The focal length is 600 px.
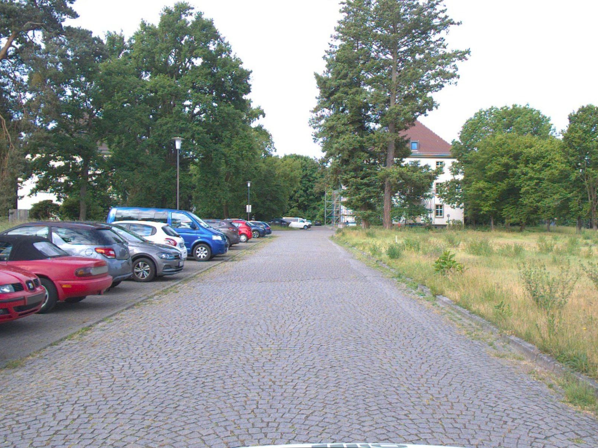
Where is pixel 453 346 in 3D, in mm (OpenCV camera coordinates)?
(1953, 1484, 7577)

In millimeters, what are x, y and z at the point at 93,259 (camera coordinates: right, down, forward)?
(-3701, 615, 11086)

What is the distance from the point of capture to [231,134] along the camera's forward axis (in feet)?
259

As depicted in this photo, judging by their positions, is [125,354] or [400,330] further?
[400,330]

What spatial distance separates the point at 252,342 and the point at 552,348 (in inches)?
142

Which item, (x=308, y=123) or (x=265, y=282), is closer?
(x=265, y=282)

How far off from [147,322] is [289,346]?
3.16 m

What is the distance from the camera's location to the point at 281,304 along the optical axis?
1097cm

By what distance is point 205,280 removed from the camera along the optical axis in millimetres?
16215

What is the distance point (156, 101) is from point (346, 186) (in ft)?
94.2

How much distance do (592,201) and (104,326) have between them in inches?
2066

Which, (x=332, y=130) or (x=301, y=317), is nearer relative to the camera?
(x=301, y=317)

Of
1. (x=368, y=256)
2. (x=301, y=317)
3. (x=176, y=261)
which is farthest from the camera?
(x=368, y=256)

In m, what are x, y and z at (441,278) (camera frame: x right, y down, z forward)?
(3.39, 1.24, 14.28)

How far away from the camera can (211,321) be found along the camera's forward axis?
365 inches

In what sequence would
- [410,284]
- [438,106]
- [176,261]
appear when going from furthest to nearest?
[438,106]
[176,261]
[410,284]

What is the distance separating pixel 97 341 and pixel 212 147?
212ft

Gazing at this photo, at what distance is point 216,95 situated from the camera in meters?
76.3

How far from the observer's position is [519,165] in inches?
2514

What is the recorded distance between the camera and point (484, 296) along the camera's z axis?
1103 centimetres

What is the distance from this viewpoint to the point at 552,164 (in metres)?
58.4

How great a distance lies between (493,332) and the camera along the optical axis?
8677 millimetres

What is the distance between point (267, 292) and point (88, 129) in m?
53.6
